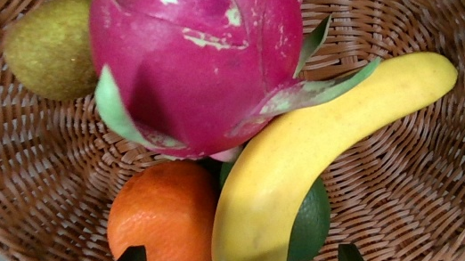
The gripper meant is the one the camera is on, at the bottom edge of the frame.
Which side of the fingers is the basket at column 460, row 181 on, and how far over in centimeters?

Around 13 cm right.

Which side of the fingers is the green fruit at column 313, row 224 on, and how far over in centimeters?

Around 4 cm right.

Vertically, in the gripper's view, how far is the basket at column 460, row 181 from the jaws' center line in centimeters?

Looks like 2 cm up.

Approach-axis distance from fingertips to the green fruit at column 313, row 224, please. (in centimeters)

3 cm.

